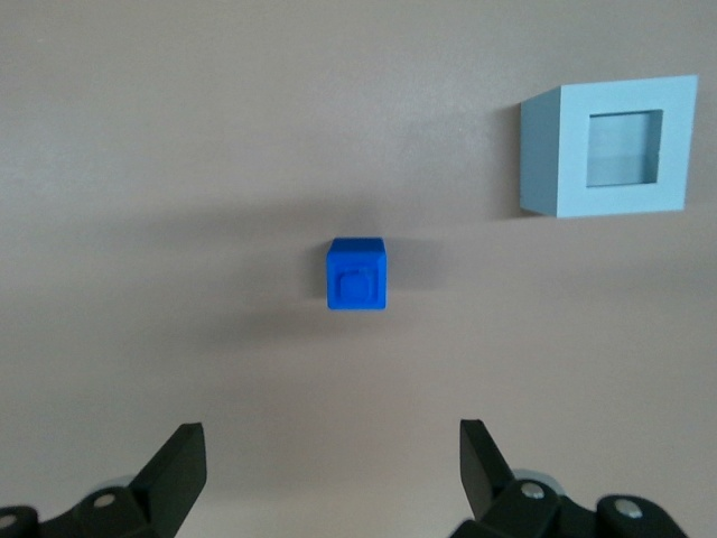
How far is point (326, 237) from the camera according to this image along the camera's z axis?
38.9 cm

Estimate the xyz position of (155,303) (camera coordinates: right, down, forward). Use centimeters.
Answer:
(-19.5, 3.1, 40.2)

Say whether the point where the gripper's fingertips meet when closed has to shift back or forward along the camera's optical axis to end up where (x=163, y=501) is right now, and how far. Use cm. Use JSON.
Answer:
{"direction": "back", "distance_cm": 4.4}

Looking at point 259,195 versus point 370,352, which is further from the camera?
point 370,352

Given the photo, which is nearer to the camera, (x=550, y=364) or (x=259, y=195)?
(x=259, y=195)

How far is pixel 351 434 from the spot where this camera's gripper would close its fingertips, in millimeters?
300

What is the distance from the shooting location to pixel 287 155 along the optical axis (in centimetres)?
37.2

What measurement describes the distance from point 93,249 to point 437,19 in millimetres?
360

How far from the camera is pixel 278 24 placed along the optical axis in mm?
347

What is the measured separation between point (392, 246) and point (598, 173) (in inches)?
6.76

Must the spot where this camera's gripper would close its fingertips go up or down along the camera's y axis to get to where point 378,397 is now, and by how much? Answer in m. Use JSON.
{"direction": "down", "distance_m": 0.072}

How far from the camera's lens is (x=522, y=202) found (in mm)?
374

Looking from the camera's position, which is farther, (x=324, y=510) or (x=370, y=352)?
(x=324, y=510)

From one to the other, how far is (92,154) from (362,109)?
237 millimetres

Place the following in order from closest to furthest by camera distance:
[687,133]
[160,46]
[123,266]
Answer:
[687,133] → [160,46] → [123,266]

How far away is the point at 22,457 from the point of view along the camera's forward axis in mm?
440

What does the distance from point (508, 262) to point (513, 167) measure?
0.09m

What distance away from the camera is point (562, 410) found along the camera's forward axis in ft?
1.40

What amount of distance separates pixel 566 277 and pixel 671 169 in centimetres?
12.6

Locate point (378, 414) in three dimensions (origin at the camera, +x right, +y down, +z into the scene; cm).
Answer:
(1.4, 14.3, 42.8)

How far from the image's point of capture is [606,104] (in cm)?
29.0

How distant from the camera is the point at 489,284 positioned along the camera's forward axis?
0.40 metres

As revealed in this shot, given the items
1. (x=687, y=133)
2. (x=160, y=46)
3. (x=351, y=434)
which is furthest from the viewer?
(x=351, y=434)

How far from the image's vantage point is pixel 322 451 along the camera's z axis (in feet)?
1.44

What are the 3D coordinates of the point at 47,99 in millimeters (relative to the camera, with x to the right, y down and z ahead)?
(-266, -144, 361)

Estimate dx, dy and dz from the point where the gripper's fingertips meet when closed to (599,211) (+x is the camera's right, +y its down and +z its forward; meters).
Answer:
(0.178, -0.095, 0.151)

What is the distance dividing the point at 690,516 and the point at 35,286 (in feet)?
2.29
